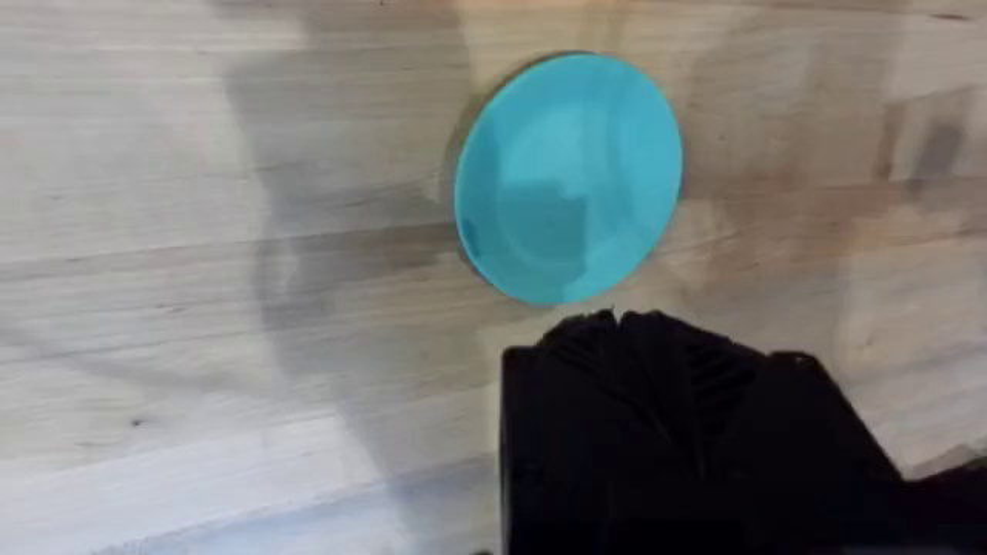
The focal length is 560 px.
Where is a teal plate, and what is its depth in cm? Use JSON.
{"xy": [571, 156], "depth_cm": 25.6}
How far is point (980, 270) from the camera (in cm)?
41.3
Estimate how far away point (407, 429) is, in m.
0.290
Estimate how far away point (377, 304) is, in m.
0.255
